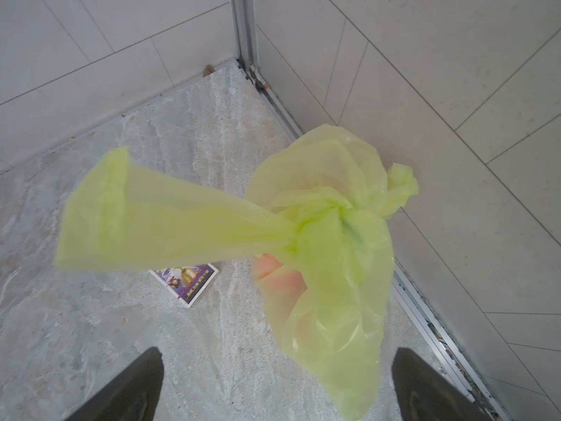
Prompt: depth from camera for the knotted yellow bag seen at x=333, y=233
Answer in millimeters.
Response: Somewhere near 138 millimeters.

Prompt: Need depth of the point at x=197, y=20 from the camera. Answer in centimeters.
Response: About 40.1 centimeters.

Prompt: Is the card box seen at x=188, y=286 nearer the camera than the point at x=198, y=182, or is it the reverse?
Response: The card box seen at x=188, y=286, by the look of it.

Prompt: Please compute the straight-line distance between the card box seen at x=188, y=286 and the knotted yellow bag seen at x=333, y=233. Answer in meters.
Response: They're about 0.254 meters apart.

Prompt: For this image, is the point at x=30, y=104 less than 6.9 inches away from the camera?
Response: No.

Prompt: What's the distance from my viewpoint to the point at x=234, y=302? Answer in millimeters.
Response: Estimated at 330 millimeters.

